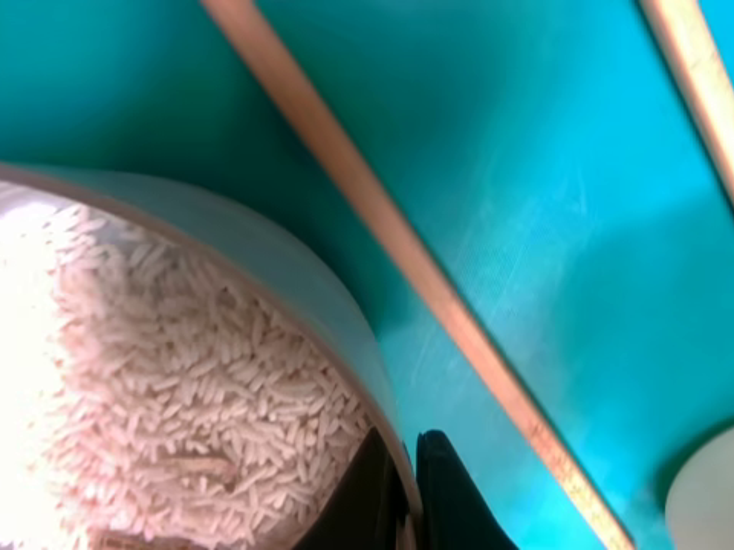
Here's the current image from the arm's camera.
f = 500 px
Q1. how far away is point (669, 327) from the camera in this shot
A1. Close to 10.9 cm.

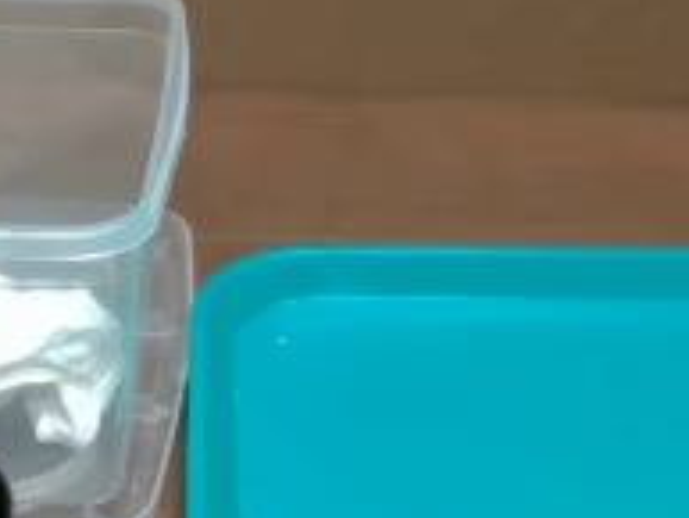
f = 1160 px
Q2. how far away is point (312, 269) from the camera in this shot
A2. Close to 43.1 cm.

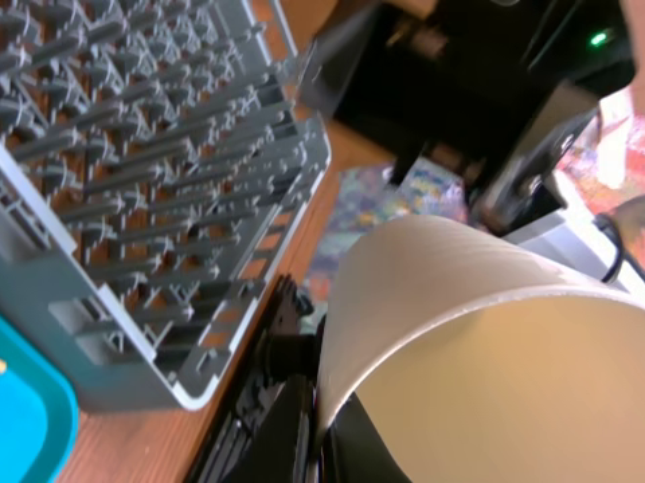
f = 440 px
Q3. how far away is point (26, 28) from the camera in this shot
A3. Close to 33.2 cm.

